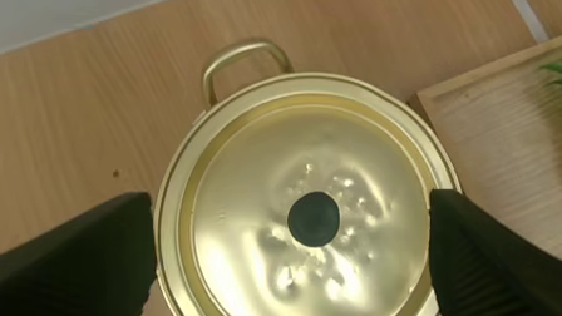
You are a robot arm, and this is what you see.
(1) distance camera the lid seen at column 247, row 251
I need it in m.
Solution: 0.262 meters.
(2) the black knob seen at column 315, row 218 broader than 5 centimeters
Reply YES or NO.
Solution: NO.
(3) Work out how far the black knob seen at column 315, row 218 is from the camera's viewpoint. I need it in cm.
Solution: 25.5 centimeters.
